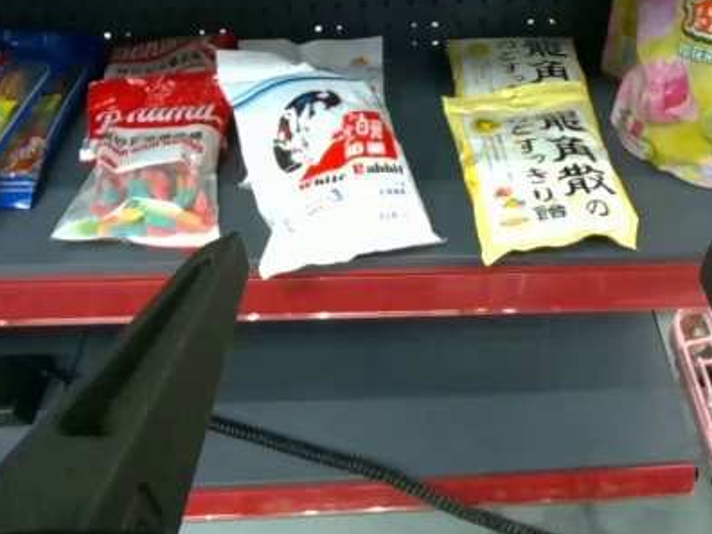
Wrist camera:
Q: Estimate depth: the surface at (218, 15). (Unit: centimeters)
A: 58.7
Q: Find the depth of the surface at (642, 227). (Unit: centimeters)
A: 43.3
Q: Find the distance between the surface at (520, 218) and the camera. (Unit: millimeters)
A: 420
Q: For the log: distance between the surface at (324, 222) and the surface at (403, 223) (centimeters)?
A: 5.6
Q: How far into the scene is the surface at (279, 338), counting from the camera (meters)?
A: 0.830
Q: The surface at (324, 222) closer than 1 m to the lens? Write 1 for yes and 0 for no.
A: 1
